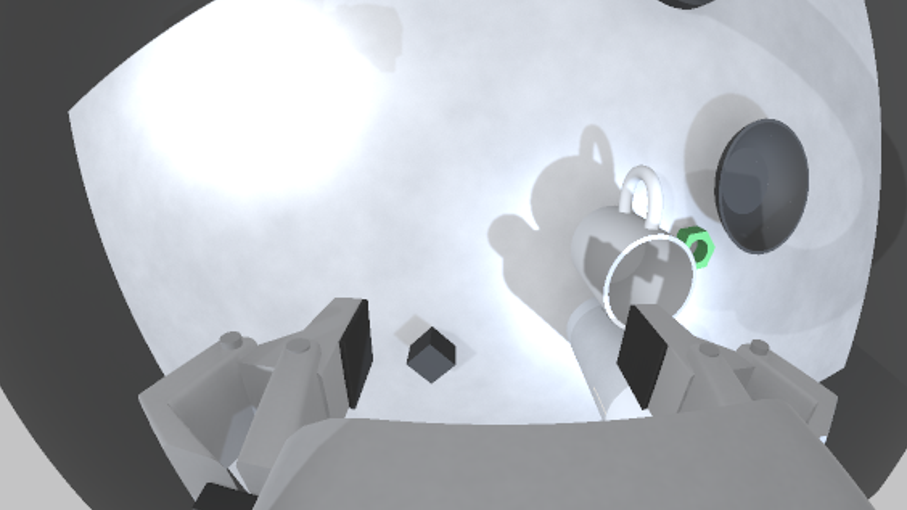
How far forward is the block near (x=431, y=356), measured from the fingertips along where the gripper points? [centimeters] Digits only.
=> 16.9
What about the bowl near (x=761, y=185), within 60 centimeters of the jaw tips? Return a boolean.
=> true
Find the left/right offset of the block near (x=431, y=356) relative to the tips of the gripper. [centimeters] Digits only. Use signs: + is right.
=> -3.4
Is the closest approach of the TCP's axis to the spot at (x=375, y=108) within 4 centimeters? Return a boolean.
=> false
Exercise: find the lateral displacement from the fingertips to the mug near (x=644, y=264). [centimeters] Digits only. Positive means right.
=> 13.6
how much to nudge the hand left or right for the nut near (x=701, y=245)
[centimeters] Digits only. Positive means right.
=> 19.3
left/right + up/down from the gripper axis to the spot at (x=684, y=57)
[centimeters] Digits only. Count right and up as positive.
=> [16.2, 12.0]
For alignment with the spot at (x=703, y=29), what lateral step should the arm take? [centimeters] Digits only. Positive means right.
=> 18.2
